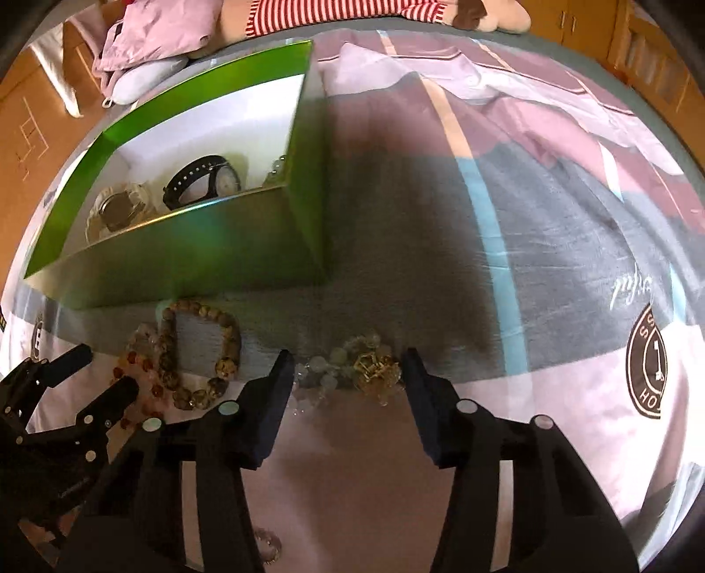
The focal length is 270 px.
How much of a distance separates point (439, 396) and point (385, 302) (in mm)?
61

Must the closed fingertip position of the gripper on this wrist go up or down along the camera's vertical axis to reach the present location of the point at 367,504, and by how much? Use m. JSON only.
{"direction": "down", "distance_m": 0.064}

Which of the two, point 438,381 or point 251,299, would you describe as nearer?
point 438,381

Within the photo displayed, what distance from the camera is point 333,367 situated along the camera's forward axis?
125 mm

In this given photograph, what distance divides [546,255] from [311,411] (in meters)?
0.160

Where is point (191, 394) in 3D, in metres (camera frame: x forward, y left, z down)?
(0.124, 0.087, 0.060)

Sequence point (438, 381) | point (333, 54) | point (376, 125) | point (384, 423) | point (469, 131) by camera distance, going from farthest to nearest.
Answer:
point (333, 54) → point (376, 125) → point (469, 131) → point (384, 423) → point (438, 381)

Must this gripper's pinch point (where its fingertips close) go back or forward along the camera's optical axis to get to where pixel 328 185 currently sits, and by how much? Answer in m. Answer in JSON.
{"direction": "forward", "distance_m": 0.043}

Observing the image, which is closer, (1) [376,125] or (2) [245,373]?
(2) [245,373]

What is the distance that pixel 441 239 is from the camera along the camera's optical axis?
0.482 ft

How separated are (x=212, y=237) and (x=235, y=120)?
0.688 ft

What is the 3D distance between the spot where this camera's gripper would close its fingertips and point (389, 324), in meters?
0.026

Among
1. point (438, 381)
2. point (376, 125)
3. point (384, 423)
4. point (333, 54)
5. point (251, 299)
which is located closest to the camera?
point (438, 381)

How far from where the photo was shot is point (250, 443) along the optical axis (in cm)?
6.4

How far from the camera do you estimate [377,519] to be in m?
0.092

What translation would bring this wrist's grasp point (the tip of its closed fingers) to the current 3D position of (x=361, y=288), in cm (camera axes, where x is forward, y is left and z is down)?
(1.1, -0.6, -3.6)

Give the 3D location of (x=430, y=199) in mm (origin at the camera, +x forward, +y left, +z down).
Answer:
(159, -52, -56)

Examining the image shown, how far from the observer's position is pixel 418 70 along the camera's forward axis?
0.839 feet

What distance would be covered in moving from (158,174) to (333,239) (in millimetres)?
220

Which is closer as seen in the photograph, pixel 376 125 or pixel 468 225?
pixel 468 225

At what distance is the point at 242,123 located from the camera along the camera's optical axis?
226 millimetres

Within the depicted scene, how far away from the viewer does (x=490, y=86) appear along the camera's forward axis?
0.223 m

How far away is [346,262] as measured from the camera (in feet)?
0.483

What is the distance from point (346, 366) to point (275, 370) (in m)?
0.036

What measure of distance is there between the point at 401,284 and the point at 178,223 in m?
0.108

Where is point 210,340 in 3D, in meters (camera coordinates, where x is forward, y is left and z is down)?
(0.137, 0.078, 0.030)

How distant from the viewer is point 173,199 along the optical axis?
0.590 feet
